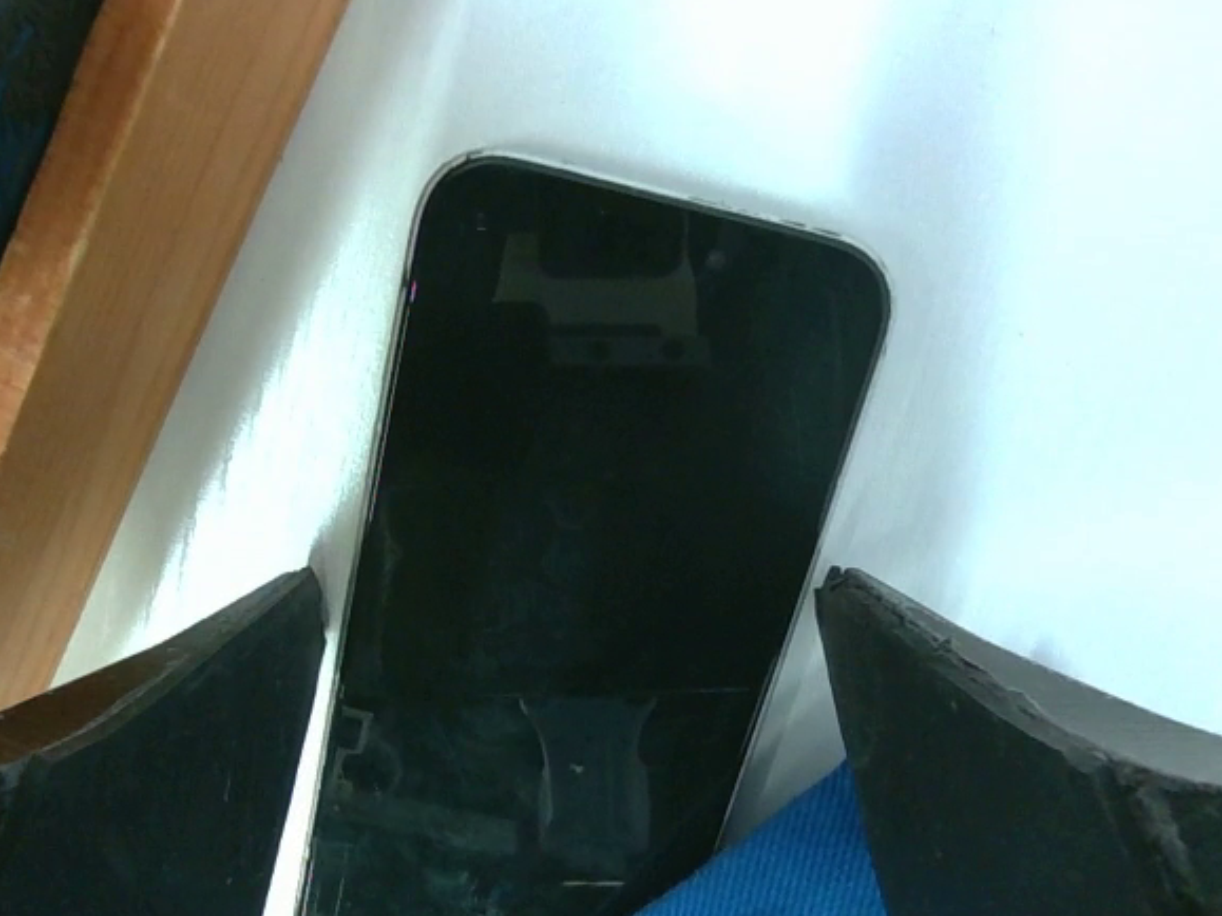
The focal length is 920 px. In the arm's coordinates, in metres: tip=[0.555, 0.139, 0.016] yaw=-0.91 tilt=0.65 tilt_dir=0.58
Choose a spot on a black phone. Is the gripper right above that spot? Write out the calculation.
Black phone: pixel (598, 503)
Going straight down, the gripper lands at: (570, 587)
Offset right in the picture ≈ 0.005 m
Offset up in the picture ≈ 0.014 m
Picture right, in the arm's axes = (cos(yaw), sin(yaw)) = (cos(-0.91), sin(-0.91)) = (0.614, -0.790)
Picture up, in the arm's axes = (-sin(yaw), cos(yaw)) = (0.790, 0.614)
Move = offset right · picture right + offset up · picture up = 0.005 · (0.614, -0.790) + 0.014 · (0.790, 0.614) = (0.014, 0.005) m
New position = tip + move = (0.555, 0.139) + (0.014, 0.005) = (0.569, 0.144) m
Distance to move = √(0.014² + 0.005²) = 0.015 m
Lined up (within 0.02 m)? 0.015 < 0.02, so yes
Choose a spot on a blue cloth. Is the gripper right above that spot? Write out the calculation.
Blue cloth: pixel (746, 904)
Going straight down, the gripper lands at: (570, 587)
Offset right in the picture ≈ 0.029 m
Offset up in the picture ≈ -0.053 m
Picture right, in the arm's axes = (cos(yaw), sin(yaw)) = (cos(-0.91), sin(-0.91)) = (0.614, -0.790)
Picture up, in the arm's axes = (-sin(yaw), cos(yaw)) = (0.790, 0.614)
Move = offset right · picture right + offset up · picture up = 0.029 · (0.614, -0.790) + (-0.053) · (0.790, 0.614) = (-0.024, -0.055) m
New position = tip + move = (0.555, 0.139) + (-0.024, -0.055) = (0.531, 0.084) m
Distance to move = √((-0.024)² + (-0.055)²) = 0.060 m
Lined up (within 0.02 m)? 0.060 ≥ 0.02, so no
